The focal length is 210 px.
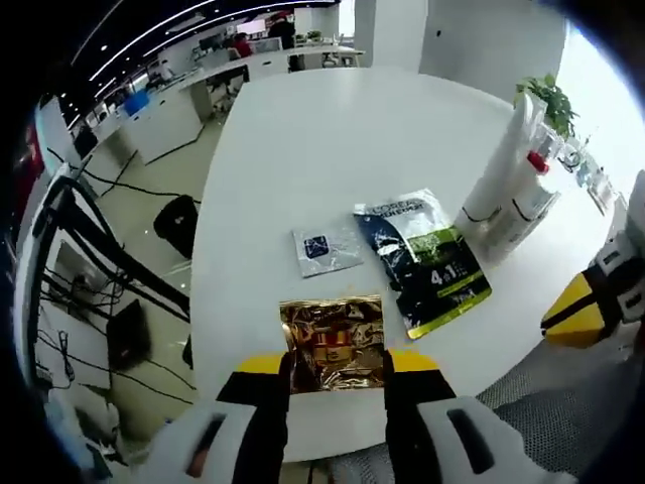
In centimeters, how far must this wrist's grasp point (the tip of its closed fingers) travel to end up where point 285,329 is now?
2.7

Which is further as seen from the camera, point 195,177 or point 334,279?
point 195,177

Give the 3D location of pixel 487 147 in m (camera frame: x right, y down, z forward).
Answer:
(0.362, -0.252, 0.354)

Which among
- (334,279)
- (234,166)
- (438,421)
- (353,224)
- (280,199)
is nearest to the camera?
(438,421)

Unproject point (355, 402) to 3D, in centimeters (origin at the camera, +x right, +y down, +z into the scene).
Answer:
(1.9, 12.5, 14.8)

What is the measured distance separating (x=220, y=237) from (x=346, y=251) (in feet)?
0.50

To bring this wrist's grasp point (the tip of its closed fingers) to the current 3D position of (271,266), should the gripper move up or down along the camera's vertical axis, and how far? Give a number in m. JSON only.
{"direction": "up", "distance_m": 0.038}

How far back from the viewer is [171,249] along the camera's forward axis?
113.9cm

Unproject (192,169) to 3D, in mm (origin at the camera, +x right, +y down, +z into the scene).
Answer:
(-1289, -785, 1540)

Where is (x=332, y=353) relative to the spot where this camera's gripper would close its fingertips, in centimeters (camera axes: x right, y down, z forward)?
(0.2, 0.9, -0.6)

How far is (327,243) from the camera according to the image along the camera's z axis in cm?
22.5

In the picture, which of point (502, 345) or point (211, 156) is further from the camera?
point (211, 156)

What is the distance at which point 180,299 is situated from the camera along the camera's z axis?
0.46m

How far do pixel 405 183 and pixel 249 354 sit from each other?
28.0cm

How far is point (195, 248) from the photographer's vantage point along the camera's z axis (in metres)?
0.23

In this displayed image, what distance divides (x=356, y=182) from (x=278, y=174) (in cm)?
11.1

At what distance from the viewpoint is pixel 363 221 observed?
234mm

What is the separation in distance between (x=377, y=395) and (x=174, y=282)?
4.353ft

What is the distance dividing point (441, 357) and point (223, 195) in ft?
1.10

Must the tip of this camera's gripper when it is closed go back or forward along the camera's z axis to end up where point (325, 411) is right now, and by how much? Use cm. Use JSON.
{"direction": "forward", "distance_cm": 2.0}

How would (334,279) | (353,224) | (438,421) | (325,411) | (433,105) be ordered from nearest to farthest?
(438,421)
(325,411)
(334,279)
(353,224)
(433,105)

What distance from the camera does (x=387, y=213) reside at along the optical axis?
24.0cm

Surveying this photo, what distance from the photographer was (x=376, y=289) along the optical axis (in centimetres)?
19.9

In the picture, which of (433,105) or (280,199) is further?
(433,105)

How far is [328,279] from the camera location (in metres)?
0.20

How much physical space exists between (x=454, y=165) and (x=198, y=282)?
0.41 m

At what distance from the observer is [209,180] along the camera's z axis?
0.952ft
